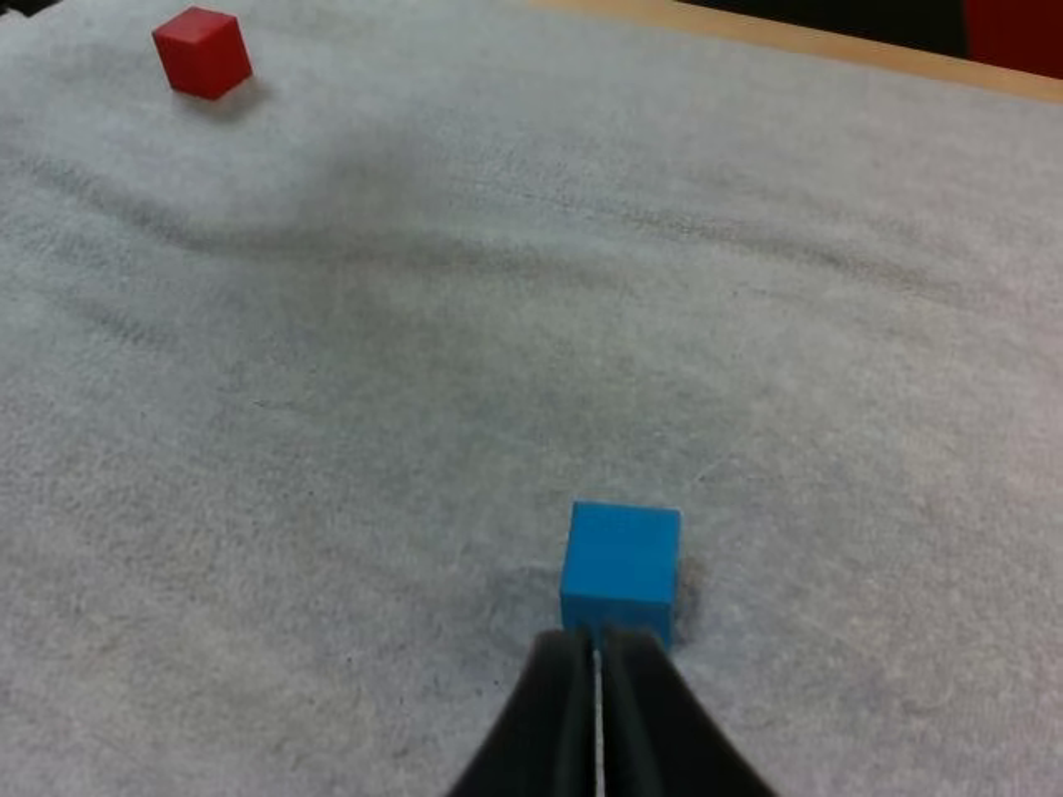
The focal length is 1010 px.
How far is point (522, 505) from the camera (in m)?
0.417
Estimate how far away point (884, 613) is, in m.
0.375
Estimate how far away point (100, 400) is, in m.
0.470
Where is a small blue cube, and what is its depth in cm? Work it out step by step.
Location: (618, 570)
Endpoints: (561, 568), (677, 579)
Size in pixels = sqrt((677 - 561)^2 + (579 - 568)^2) = 117 px
Actual size: about 4.1 cm
Distance = focal length * actual size / size in pixels = 1010 * 4.1 / 117 = 35.4 cm
